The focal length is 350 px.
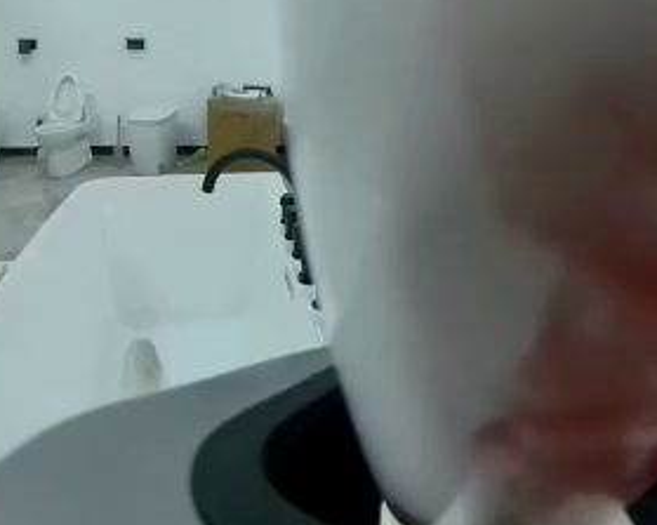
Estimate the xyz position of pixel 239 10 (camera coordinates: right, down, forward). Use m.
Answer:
(-1.056, -2.288, 3.097)

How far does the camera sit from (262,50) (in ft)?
10.978

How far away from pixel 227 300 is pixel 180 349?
23.9cm

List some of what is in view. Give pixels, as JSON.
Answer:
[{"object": "bathtub", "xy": [50, 302]}]

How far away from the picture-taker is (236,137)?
3.054m

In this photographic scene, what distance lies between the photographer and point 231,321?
1.401 m

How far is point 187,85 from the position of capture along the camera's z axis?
3368 mm

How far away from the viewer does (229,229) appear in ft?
4.467

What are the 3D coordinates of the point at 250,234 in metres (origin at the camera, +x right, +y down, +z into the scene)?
(-0.276, -0.095, 1.359)

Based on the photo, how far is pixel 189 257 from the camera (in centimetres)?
136.9

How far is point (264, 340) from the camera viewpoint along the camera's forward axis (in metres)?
1.314

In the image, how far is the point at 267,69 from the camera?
3.458 meters
